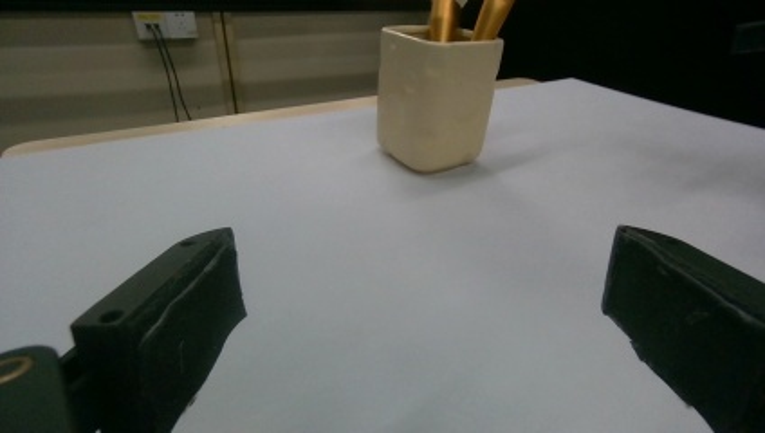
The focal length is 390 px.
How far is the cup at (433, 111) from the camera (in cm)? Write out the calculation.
True span: about 10.2 cm
Opposite edges: (426, 173), (441, 44)
Span in the image = sqrt((441 - 426)^2 + (173 - 44)^2) = 130 px
Distance from the camera = focal length * true span / span in the image = 390 * 10.2 / 130 = 30.6 cm
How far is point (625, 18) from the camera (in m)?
0.834
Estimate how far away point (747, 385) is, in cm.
6.0
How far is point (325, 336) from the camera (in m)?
0.191
